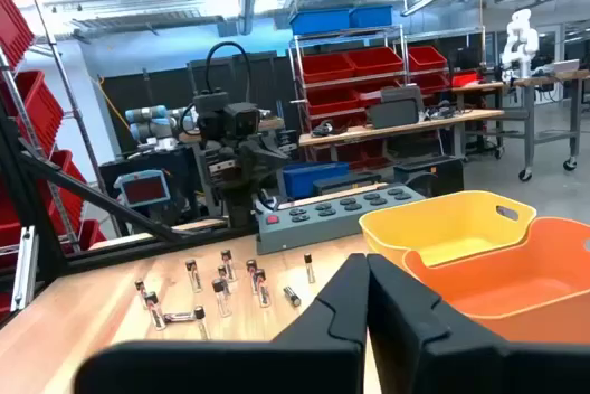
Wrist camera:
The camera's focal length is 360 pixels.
- end effector to the orange bin at (523,280) axial: 26 centimeters.
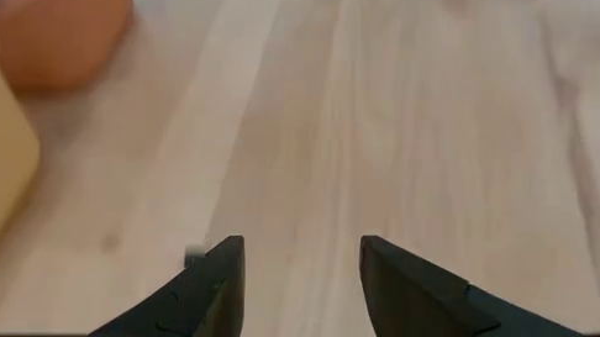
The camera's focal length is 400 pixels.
- end effector to the orange bin at (62,11) axial: 16 centimeters.
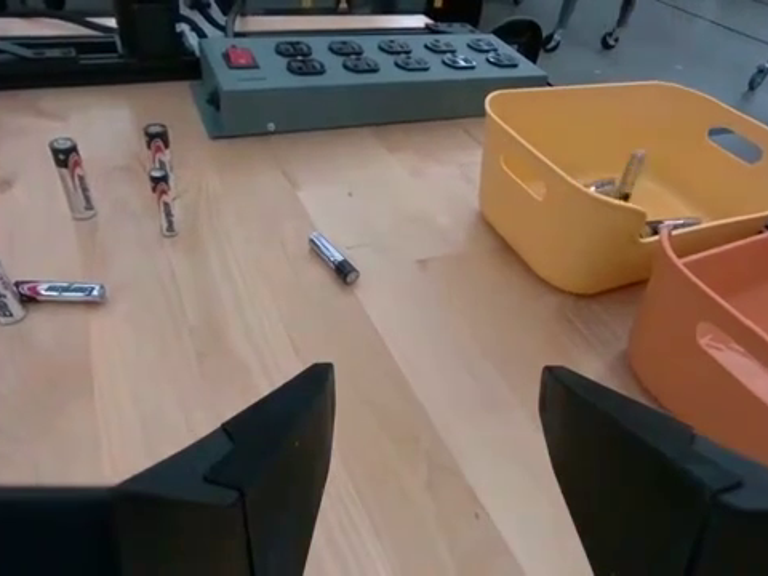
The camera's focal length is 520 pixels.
- end effector to the copper-and-black battery at (63,146) axial: 20 centimeters.
